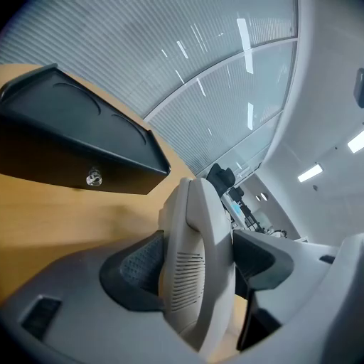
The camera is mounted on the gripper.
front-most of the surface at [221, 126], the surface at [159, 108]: The surface at [159, 108].
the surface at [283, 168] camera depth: 108.4 inches.
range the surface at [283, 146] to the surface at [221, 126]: 120.4 inches.
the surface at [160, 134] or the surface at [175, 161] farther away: The surface at [160, 134].
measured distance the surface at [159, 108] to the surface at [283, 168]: 169.0 inches.
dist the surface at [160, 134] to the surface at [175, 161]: 13.1 inches.
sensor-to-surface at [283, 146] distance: 90.8 inches.
